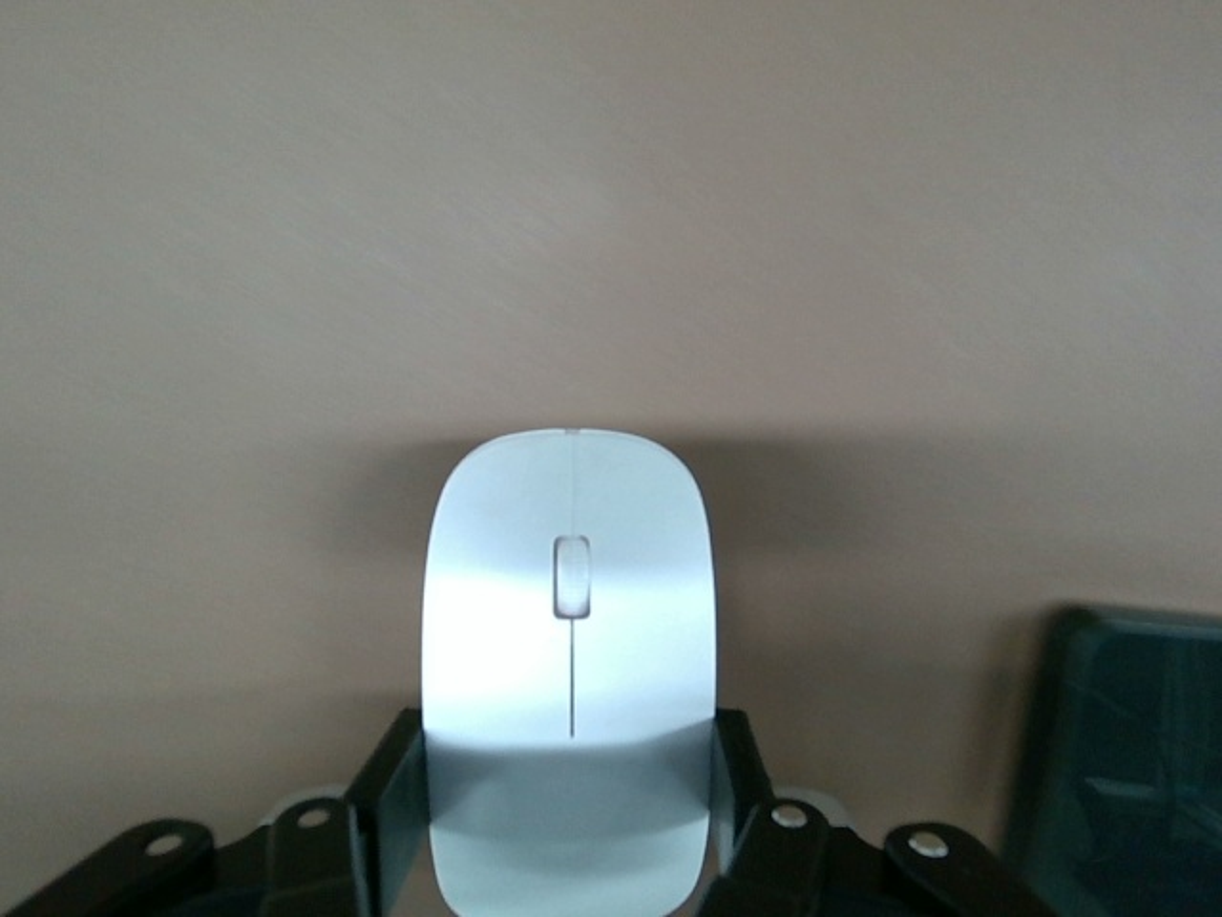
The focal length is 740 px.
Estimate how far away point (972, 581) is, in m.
0.193
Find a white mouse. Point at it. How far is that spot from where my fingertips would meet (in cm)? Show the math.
Where the fingertips would meet: pixel (570, 746), depth: about 16.4 cm
White mouse: pixel (569, 648), depth: about 13.6 cm
Forward = object depth - fingertip depth = 13.6 - 16.4 = -2.8 cm
Right of the fingertips: about 0.2 cm
Down from the fingertips: about -2.9 cm
Distance = sqrt(forward^2 + right^2 + down^2) = sqrt((-2.8)^2 + 0.2^2 + (-2.9)^2) = 4.0 cm
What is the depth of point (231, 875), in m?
0.107
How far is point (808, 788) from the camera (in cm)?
19.6
